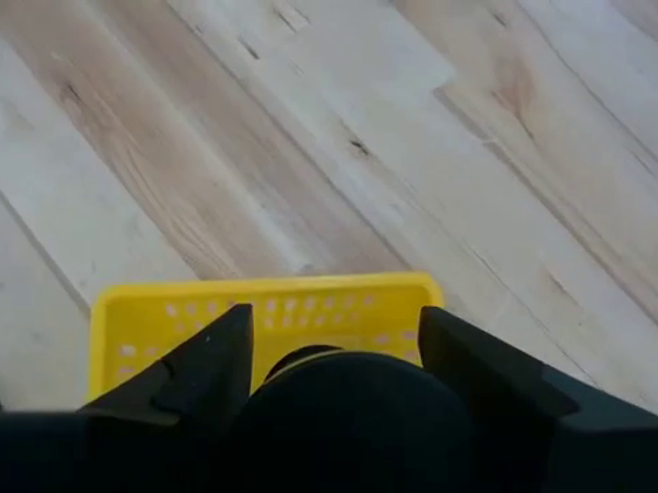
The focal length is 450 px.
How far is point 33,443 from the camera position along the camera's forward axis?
3.4 centimetres

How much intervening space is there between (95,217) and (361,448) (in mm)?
175

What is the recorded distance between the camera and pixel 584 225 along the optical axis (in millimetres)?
237

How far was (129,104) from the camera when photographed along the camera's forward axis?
0.691ft

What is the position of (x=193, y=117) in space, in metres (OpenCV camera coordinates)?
(-0.067, -0.064, 0.215)

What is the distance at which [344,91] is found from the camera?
0.762 ft

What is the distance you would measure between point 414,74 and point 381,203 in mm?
77

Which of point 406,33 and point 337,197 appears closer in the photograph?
point 337,197

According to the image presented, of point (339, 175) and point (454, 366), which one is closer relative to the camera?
point (454, 366)

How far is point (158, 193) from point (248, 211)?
0.043 metres

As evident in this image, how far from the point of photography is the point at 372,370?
2.86 inches

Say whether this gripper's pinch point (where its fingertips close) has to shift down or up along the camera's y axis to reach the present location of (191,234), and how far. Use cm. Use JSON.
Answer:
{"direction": "up", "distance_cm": 2.4}

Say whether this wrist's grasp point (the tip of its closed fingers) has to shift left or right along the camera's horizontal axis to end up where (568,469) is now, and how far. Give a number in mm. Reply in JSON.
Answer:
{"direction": "right", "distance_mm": 28}

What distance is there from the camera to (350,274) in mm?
209

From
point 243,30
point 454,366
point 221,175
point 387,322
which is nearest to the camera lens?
point 454,366

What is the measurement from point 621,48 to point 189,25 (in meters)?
0.245

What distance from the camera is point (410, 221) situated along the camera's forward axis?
0.221 metres

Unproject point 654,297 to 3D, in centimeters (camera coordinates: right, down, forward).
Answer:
(16.1, 2.6, 23.3)

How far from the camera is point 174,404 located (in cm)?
5.9

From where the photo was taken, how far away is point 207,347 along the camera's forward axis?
7.9cm

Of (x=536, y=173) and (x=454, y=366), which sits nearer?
(x=454, y=366)

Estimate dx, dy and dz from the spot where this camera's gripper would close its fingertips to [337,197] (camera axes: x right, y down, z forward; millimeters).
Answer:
(2, -42, 108)

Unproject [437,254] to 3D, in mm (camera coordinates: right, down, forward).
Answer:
(52, 4, 219)

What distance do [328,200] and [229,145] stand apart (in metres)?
0.055

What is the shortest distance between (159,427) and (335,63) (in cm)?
22.0

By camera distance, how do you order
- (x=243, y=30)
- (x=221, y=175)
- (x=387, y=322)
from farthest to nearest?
(x=243, y=30) > (x=221, y=175) > (x=387, y=322)

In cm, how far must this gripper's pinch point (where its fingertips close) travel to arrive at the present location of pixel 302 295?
3.9
